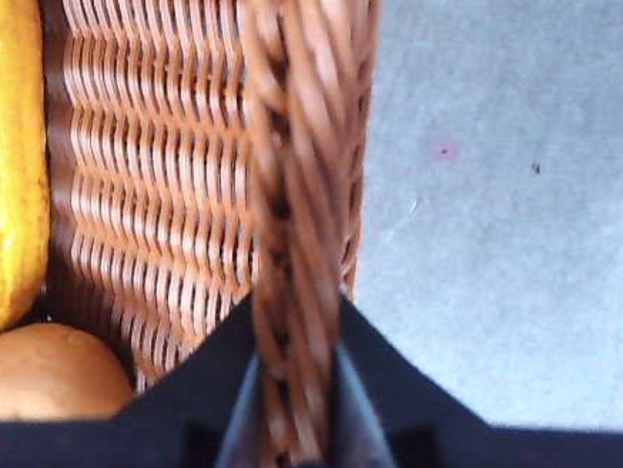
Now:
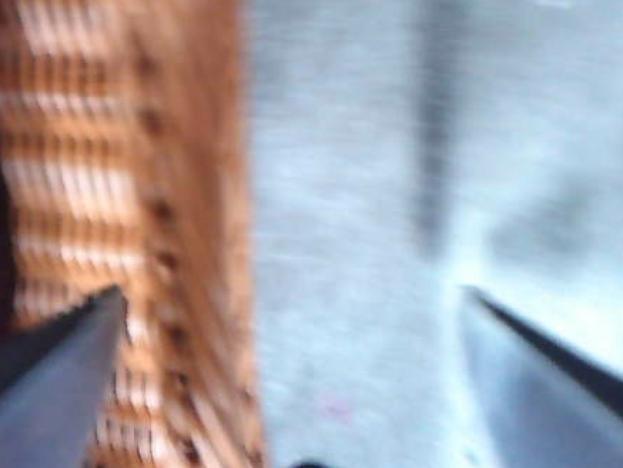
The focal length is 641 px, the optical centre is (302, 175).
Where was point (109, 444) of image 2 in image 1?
on the gripper
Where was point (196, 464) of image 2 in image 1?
on the gripper
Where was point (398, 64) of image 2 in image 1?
out of view
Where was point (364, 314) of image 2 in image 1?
[470, 74]
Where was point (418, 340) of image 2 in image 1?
[503, 87]
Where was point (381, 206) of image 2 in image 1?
out of view
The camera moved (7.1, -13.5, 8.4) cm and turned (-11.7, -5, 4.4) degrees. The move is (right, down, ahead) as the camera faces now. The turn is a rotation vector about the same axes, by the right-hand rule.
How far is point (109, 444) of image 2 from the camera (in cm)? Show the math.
In image 1: it moves with the camera, so can't triangulate
Estimated depth ≈ 5.5 cm
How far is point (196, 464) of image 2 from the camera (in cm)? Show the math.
In image 1: it moves with the camera, so can't triangulate
Estimated depth ≈ 6.2 cm
